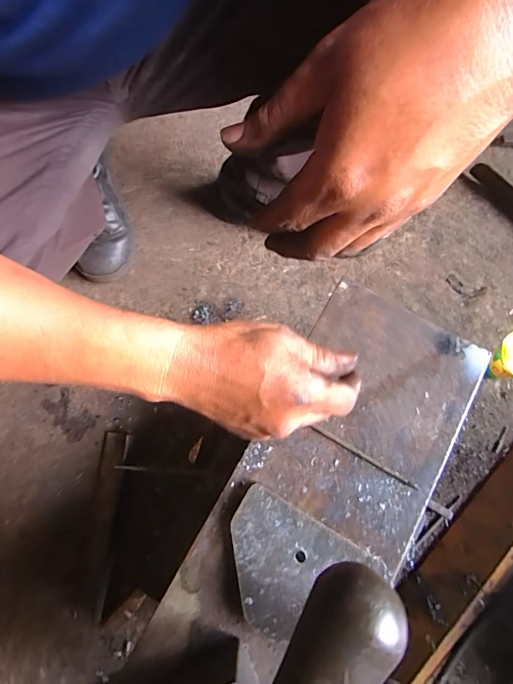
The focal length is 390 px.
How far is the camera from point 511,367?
1.713ft

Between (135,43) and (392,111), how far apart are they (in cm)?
25.1

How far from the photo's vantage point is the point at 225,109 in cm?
71.8

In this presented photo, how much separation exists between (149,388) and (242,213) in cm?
42.6

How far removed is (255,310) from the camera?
633 millimetres

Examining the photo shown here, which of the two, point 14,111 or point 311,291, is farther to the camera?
point 311,291

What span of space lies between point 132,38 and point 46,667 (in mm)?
711

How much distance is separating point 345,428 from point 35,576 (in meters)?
0.48

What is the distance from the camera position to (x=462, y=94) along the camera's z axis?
14.5cm

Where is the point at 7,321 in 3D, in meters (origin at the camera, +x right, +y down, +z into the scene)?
(-0.150, -0.012, 0.233)

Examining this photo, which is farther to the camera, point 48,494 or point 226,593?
point 48,494

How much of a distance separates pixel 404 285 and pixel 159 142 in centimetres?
50.9

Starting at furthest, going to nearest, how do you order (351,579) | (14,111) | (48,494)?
(48,494)
(14,111)
(351,579)

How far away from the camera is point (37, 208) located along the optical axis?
363 mm

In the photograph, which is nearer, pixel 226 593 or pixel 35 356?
pixel 35 356

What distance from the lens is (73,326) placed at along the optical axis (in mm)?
243

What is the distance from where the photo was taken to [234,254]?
654 millimetres

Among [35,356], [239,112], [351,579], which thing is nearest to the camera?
[351,579]

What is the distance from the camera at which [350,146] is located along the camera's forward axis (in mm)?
157

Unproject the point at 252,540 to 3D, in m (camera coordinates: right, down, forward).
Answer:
(-0.003, 0.183, 0.362)

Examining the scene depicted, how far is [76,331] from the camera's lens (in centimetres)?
24.2

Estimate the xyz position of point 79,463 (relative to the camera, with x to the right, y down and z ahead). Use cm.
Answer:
(-26.3, 17.9, 57.6)

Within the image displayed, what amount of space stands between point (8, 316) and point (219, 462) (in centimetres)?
35.1
